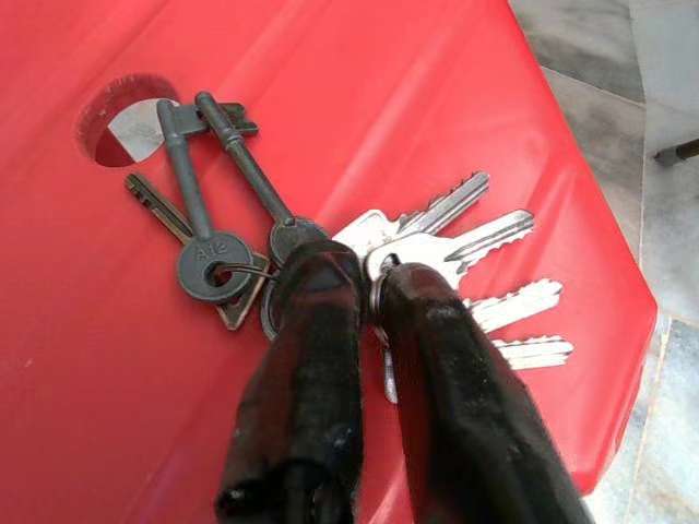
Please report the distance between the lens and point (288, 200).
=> around 11.9 centimeters
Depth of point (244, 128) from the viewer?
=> around 12.2 centimeters
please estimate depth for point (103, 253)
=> around 11.3 centimeters
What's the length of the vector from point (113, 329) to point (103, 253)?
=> around 2.0 centimeters
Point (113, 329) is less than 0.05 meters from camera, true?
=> no
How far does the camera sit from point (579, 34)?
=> around 67.4 centimeters
